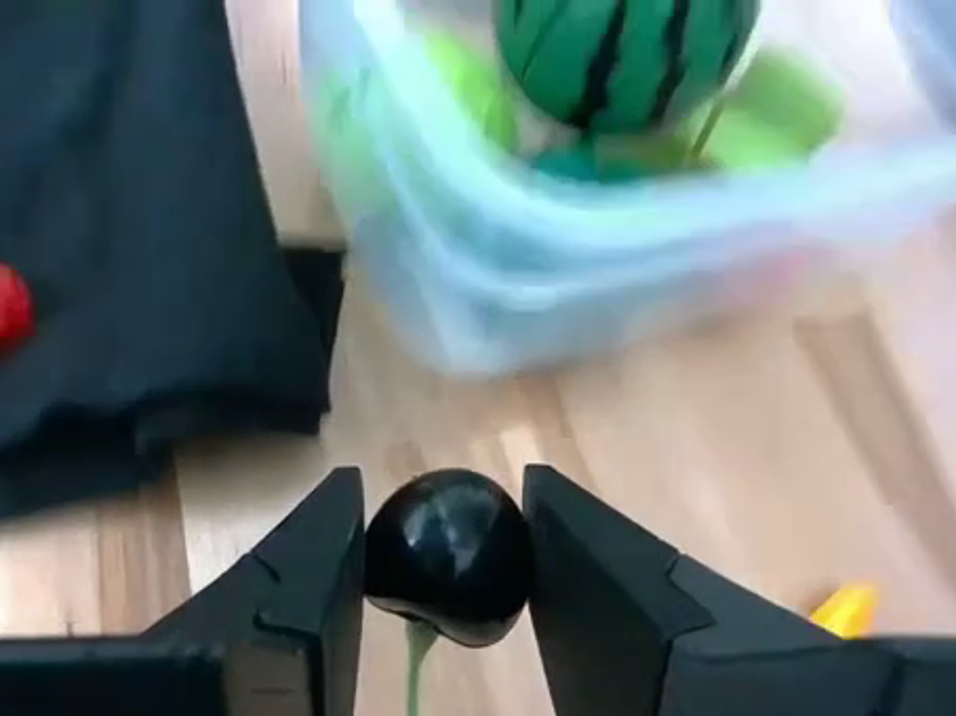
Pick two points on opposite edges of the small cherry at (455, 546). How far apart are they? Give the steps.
Actual size: about 2.2 cm
Opposite edges: (420, 624), (487, 477)
Size in the image = sqrt((487 - 420)^2 + (624 - 477)^2) = 162 px
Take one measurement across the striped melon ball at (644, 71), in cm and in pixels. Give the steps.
Actual size: about 4.9 cm
Opposite edges: (510, 71), (731, 71)
Size in the image = 731 - 510 = 221 px
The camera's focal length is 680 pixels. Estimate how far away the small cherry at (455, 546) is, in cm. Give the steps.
Depth = focal length * actual size / size in the image = 680 * 2.2 / 162 = 9.2 cm
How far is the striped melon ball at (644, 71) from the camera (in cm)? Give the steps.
Depth = focal length * actual size / size in the image = 680 * 4.9 / 221 = 15.1 cm
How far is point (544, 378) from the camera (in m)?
0.18
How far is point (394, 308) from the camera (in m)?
0.18
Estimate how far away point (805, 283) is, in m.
0.22
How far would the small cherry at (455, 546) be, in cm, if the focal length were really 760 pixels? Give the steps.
Depth = focal length * actual size / size in the image = 760 * 2.2 / 162 = 10.3 cm
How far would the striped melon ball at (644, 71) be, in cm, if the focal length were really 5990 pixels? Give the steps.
Depth = focal length * actual size / size in the image = 5990 * 4.9 / 221 = 132.8 cm
